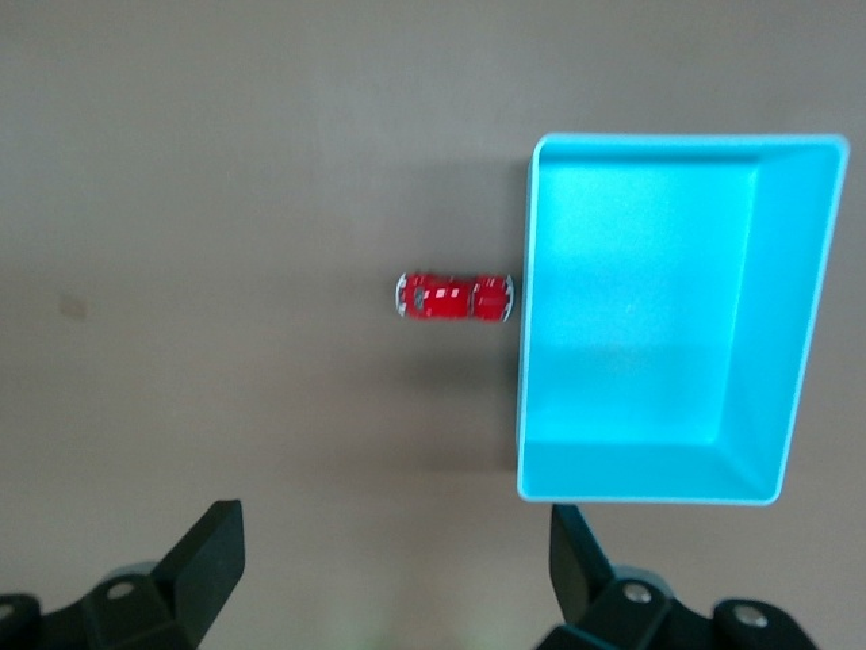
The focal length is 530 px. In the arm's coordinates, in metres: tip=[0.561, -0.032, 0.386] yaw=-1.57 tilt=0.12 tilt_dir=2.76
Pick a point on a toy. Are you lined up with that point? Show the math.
Toy: at (453, 297)
Going straight down, the gripper lands at: (437, 306)
Error right in the picture ≈ 0.015 m
Error up in the picture ≈ 0.009 m
Picture right, in the arm's axes = (cos(yaw), sin(yaw)) = (cos(-1.57), sin(-1.57)) = (0.001, -1.000)
Picture up, in the arm's axes = (-sin(yaw), cos(yaw)) = (1.000, 0.001)
Move = error right × picture right + error up × picture up = 0.015 × (0.001, -1.000) + 0.009 × (1.000, 0.001) = (0.009, -0.015) m
Goal = tip + move = (0.561, -0.032) + (0.009, -0.015) = (0.570, -0.047) m
Length of the move = √(0.009² + (-0.015)²) = 0.017 m
Lined up (within 0.02 m)? 0.017 < 0.02, so yes
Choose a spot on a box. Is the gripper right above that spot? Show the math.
Box: at (636, 310)
Going straight down, the gripper lands at: (437, 306)
Error right in the picture ≈ 0.202 m
Error up in the picture ≈ -0.011 m
Picture right, in the arm's axes = (cos(yaw), sin(yaw)) = (cos(-1.57), sin(-1.57)) = (0.001, -1.000)
Picture up, in the arm's axes = (-sin(yaw), cos(yaw)) = (1.000, 0.001)
Move = error right × picture right + error up × picture up = 0.202 × (0.001, -1.000) + (-0.011) × (1.000, 0.001) = (-0.011, -0.202) m
Goal = tip + move = (0.561, -0.032) + (-0.011, -0.202) = (0.550, -0.234) m
Length of the move = √((-0.011)² + (-0.202)²) = 0.202 m
Lined up (within 0.02 m)? 0.202 ≥ 0.02, so no
